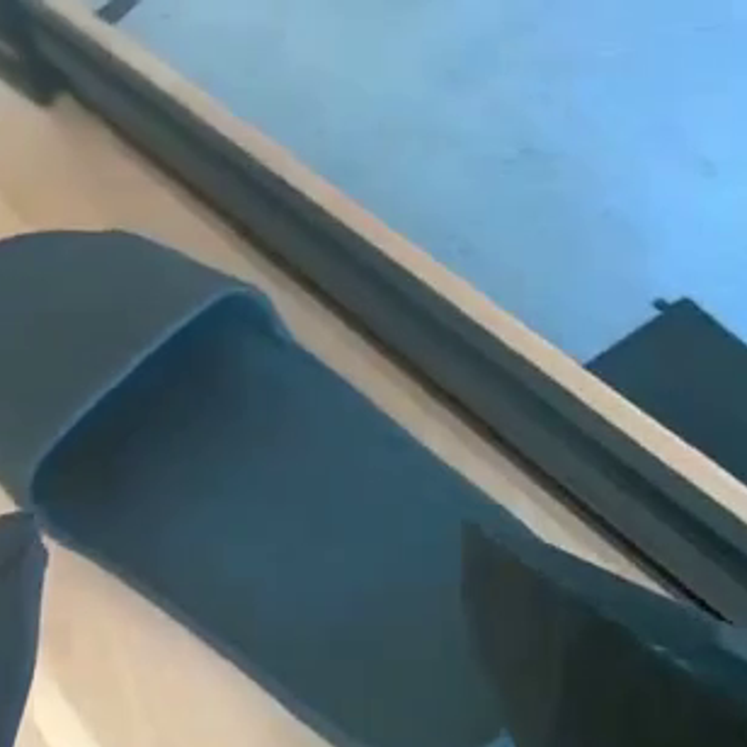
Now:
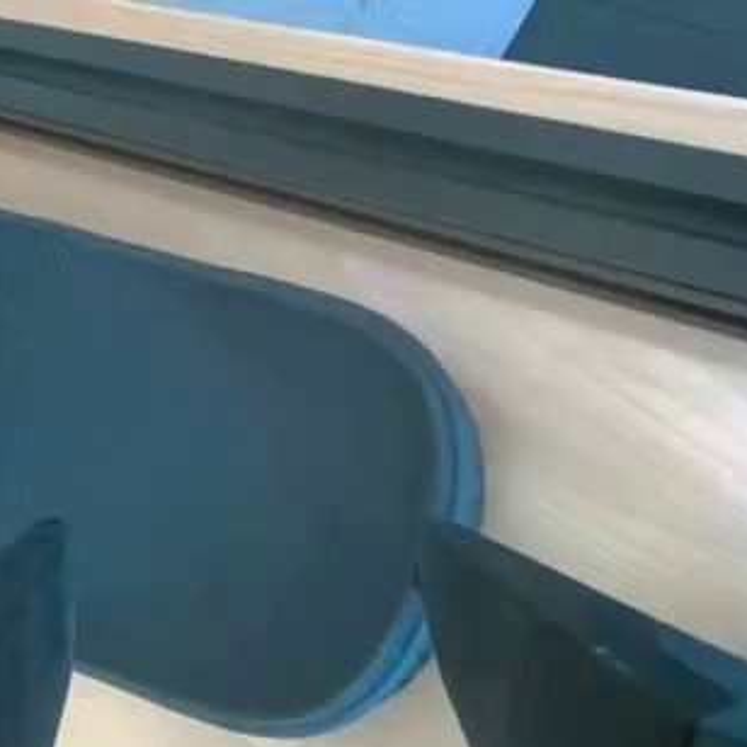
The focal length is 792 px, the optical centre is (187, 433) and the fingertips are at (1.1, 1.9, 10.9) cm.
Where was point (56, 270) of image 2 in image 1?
[335, 411]
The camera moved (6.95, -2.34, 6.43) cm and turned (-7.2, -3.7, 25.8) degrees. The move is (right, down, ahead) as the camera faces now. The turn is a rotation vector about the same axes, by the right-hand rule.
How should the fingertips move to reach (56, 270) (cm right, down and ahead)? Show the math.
In image 1: (335, 411)
Lens distortion: small
Corrected for the turn = (335, 411) rotated by (7.2, 3.7, -25.8) degrees = (342, 237)
Shift in x = 342 - 56 = 286 px
Pixels from centre = 342 - 187 = 155 px
Depth = (focal length × move right - pixels from centre × move ahead) / shift = (792 × 6.95 - 155 × 6.43) / 286 = (5504.4 - 996.65) / 286 = 4507.75 / 286 = 15.8 cm
Right of the camera = (x - centre x) × depth / focal length = (56 - 187) × 15.8 / 792 = -2.6 cm
Down from the camera = (y - centre y) × depth / focal length = (270 - 433) × 15.8 / 792 = -3.3 cm
Offset = (right, down, depth) - fingertips = (-2.6, -3.3, 15.8) - (1.1, 1.9, 10.9) = (-3.7, -5.2, 4.9) cm
Between the fingers? no
